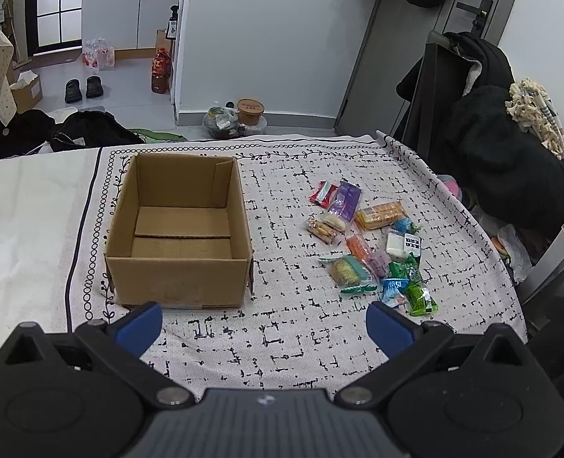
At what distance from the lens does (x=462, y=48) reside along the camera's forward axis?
621 mm

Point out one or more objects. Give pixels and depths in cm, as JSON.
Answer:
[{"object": "empty open cardboard box", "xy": [180, 230], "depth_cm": 44.7}, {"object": "orange biscuit pack", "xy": [380, 214], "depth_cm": 53.6}, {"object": "purple packet", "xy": [346, 200], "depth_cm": 54.1}, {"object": "patterned cloth", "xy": [289, 340], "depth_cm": 36.4}]

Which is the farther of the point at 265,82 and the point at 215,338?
the point at 265,82

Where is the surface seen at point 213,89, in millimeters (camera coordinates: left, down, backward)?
(341, -704, -1444)

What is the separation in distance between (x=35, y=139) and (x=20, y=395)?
1.463m

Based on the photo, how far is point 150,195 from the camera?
0.456 metres

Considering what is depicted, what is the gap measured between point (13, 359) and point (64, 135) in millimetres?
1176

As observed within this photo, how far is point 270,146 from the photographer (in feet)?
2.144

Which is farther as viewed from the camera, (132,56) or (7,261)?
(132,56)

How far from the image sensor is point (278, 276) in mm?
430

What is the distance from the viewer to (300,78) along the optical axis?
4.987ft

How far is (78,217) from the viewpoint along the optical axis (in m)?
0.424

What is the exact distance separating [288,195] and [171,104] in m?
1.395

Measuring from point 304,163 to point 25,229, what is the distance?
0.538 meters

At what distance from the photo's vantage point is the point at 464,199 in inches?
27.12

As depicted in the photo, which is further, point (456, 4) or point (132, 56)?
point (132, 56)

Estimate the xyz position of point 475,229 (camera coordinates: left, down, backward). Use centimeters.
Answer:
(-38.3, 0.0, -53.6)

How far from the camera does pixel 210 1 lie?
43.36 inches
